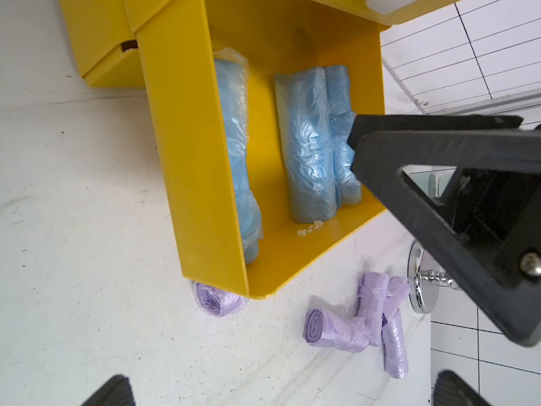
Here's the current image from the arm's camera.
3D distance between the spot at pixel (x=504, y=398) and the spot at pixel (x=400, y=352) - 12.9 in.
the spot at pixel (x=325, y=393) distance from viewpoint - 16.7 in.
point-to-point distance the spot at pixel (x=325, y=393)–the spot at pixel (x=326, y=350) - 2.0 in.
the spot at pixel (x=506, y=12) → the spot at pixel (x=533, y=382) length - 25.2 in.
